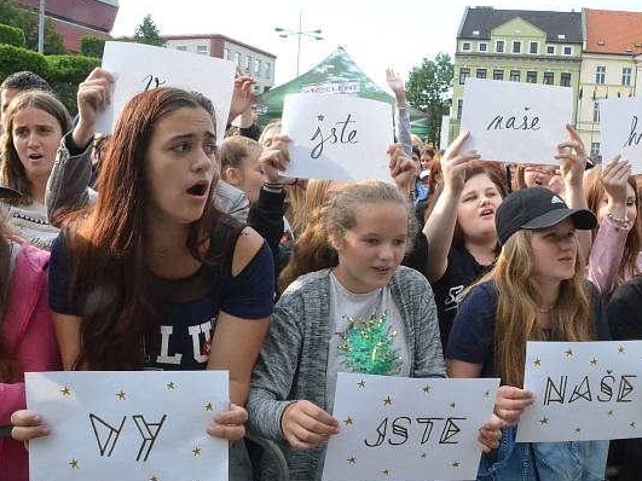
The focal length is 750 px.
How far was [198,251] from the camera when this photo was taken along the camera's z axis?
2308mm

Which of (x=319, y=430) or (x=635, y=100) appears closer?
(x=319, y=430)

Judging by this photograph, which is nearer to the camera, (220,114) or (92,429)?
(92,429)

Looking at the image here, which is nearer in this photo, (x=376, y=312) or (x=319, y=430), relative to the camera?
(x=319, y=430)

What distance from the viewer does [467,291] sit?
9.29 ft

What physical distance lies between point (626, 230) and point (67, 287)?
97.5 inches

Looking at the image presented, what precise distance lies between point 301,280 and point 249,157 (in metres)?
1.90

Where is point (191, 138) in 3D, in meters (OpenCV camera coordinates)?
(-0.38, -0.30, 2.30)

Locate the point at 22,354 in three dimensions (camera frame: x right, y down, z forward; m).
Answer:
(-0.88, 0.34, 2.30)

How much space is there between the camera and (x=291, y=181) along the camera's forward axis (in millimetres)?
4424

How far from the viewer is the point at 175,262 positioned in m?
2.34

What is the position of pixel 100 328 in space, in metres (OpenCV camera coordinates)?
(-0.63, 0.25, 2.22)

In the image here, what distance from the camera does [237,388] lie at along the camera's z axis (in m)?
2.33

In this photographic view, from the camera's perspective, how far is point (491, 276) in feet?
9.17

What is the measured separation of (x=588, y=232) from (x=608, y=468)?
1287 millimetres

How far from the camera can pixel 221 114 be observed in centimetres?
359

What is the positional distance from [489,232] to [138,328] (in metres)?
1.80

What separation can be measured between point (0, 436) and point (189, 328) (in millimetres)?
607

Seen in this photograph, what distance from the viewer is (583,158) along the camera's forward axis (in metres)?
3.63

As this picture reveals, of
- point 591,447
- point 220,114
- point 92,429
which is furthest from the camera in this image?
point 220,114

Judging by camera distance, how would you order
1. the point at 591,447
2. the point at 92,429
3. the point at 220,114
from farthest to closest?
the point at 220,114 > the point at 591,447 > the point at 92,429

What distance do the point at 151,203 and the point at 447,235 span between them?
141 centimetres

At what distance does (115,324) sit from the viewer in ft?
7.27
